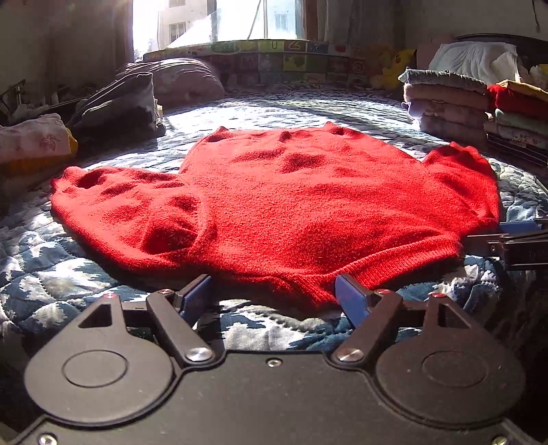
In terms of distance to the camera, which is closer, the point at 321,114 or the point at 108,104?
the point at 108,104

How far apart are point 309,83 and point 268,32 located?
50.9 cm

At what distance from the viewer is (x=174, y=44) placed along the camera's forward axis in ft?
4.596

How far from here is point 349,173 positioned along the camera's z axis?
0.863 feet

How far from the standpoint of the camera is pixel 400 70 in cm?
143.8

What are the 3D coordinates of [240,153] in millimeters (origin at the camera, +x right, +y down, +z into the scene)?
(-44, -84, 312)

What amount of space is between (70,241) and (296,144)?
29.6cm

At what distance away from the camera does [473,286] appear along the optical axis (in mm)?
130

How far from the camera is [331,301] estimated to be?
0.134m

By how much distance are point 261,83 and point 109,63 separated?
122.0 centimetres

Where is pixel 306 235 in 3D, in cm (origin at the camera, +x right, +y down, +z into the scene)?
(2.1, 1.1, 17.9)

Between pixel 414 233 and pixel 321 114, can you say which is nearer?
pixel 414 233

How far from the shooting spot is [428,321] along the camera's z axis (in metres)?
0.071

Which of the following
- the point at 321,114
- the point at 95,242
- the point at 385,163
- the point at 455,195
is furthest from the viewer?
the point at 321,114

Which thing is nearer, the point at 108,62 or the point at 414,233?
the point at 414,233

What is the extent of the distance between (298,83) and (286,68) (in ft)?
0.476

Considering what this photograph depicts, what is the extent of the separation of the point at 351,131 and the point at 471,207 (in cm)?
26.9

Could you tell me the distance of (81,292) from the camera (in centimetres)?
12.8

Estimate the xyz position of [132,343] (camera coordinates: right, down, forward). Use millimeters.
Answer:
(-40, 34, 57)

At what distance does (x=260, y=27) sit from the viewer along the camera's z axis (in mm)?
1435

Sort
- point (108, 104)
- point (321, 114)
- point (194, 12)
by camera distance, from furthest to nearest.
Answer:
point (194, 12), point (321, 114), point (108, 104)

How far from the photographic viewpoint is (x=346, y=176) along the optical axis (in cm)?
25.8

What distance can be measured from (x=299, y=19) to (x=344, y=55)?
449mm
